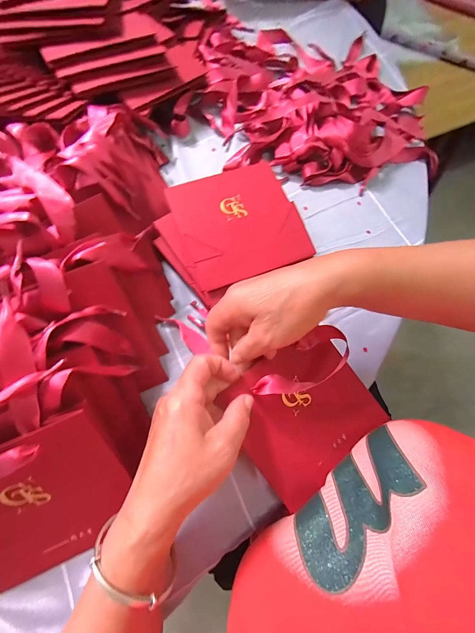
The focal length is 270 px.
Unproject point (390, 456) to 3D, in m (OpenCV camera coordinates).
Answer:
(0.123, 0.113, 0.221)

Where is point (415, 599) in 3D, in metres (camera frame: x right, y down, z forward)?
(0.099, 0.157, 0.152)

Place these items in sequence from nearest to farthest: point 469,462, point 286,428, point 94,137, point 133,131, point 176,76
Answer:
point 469,462 → point 286,428 → point 94,137 → point 133,131 → point 176,76

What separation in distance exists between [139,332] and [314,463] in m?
0.211

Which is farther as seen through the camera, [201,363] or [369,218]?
[369,218]

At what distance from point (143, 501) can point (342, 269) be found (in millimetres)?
205

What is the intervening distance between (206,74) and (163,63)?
66 millimetres

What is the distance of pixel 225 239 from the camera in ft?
1.017

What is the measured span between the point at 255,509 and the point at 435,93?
1605 millimetres

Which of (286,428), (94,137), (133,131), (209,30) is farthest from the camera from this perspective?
(209,30)

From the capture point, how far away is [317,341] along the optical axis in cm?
28.1

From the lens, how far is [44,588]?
232mm

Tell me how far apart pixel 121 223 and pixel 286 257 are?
0.181 m

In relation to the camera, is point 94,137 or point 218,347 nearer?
point 218,347

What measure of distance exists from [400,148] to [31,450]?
0.549 m

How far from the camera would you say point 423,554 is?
163 millimetres

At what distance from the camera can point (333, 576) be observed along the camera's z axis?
0.187 metres

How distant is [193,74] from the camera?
401 mm

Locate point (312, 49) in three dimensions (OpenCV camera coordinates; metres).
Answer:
(0.139, -0.491, 0.503)

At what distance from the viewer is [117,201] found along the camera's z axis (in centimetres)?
27.2

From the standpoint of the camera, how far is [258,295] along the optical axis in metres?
0.210

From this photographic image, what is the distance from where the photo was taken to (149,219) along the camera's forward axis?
33.7cm

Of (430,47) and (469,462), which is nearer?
(469,462)
